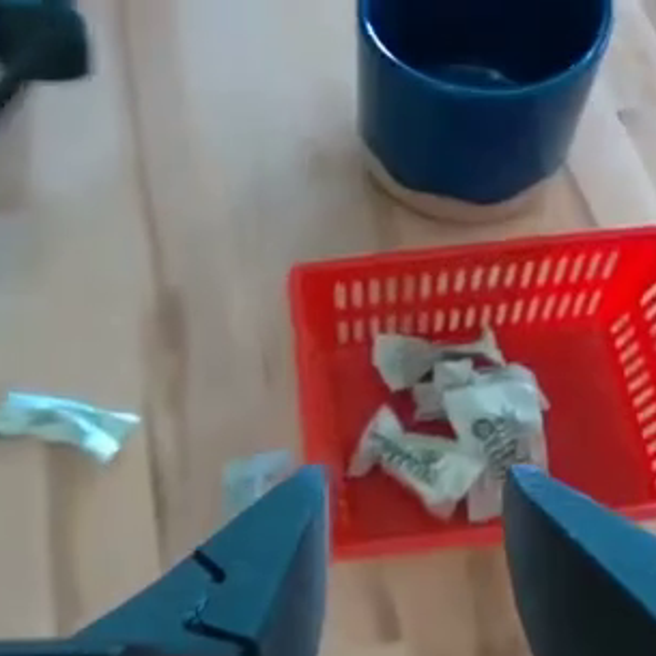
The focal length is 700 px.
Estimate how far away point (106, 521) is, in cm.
28.7
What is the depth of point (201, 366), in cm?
31.5
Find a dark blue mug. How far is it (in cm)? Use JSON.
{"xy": [476, 65], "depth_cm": 36.3}
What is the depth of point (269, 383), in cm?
31.2
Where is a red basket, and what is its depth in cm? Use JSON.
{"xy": [586, 302], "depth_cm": 30.7}
